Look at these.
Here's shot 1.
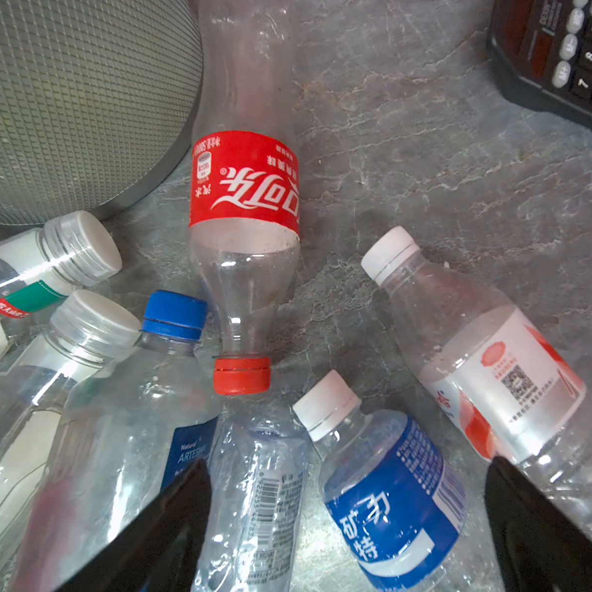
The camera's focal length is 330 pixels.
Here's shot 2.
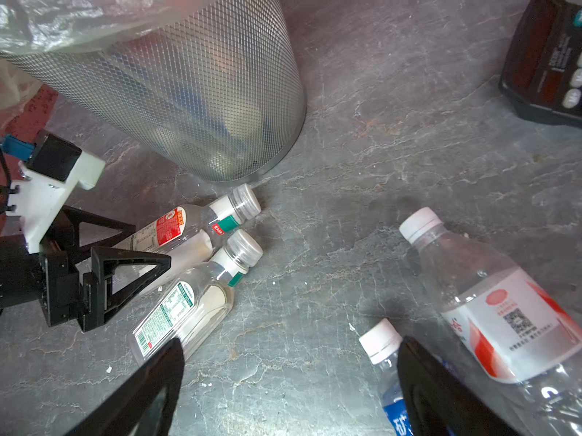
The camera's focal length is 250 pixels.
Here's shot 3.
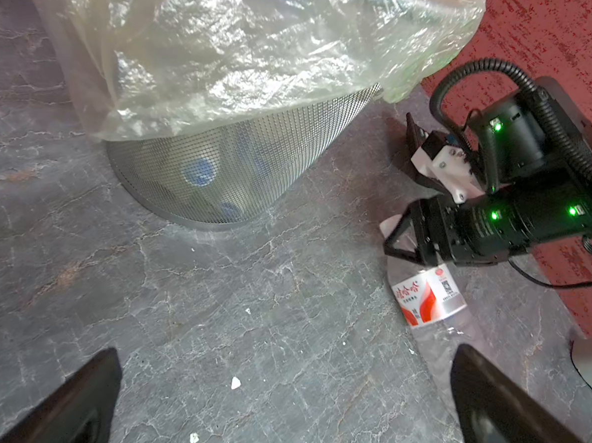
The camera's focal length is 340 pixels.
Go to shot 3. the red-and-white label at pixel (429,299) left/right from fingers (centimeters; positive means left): -16.9
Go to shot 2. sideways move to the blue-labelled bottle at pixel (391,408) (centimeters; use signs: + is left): -7.5
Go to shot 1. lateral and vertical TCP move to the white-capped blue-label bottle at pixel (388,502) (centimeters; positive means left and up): -2.1, -5.9
